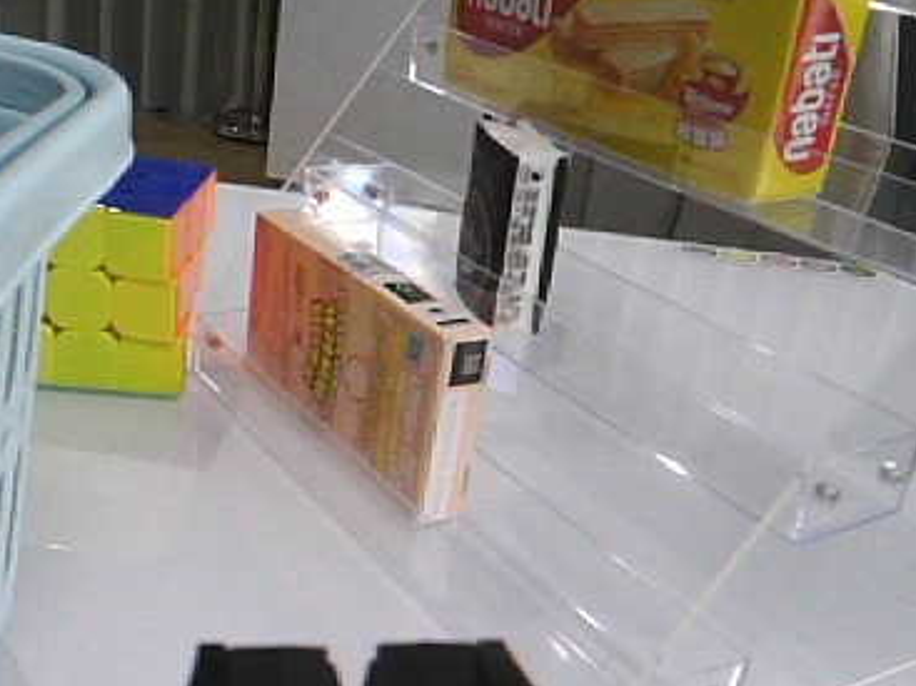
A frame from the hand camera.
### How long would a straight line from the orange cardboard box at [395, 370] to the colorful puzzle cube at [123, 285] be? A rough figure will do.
Around 14 cm

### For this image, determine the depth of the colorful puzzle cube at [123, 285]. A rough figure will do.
Around 55 cm

